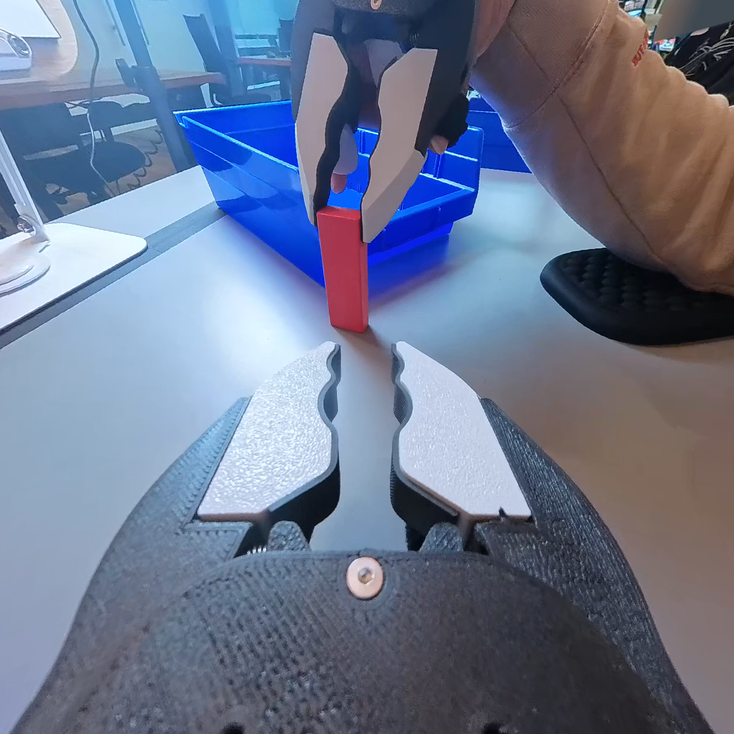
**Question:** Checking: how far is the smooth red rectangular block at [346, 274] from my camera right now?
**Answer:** Approximately 21.6 cm

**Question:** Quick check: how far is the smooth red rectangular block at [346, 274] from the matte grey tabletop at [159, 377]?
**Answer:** Approximately 15.2 cm

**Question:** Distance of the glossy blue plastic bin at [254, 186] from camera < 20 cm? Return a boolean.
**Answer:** False

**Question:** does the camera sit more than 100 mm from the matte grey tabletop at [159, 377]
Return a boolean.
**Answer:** True

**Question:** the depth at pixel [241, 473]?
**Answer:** Approximately 7.1 cm

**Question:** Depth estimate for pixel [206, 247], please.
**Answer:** Approximately 35.2 cm

